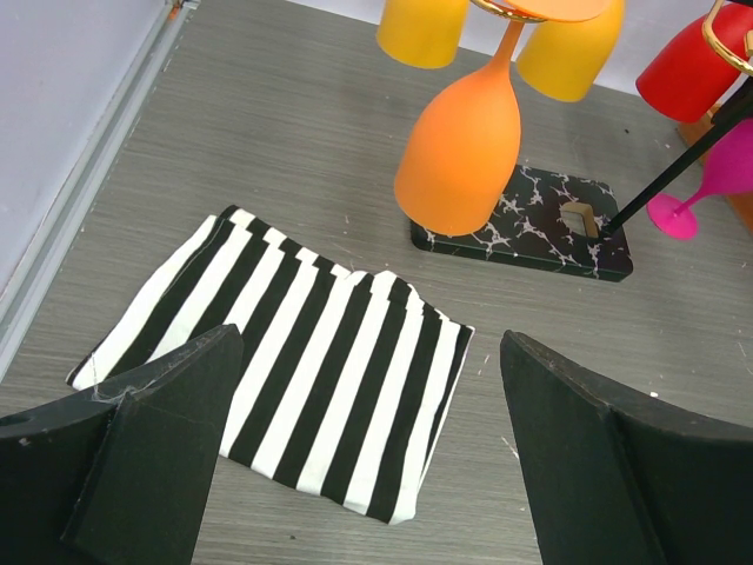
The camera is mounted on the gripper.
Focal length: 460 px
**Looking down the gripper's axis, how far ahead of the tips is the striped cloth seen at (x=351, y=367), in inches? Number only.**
4.8

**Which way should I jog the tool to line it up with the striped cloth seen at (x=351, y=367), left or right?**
left

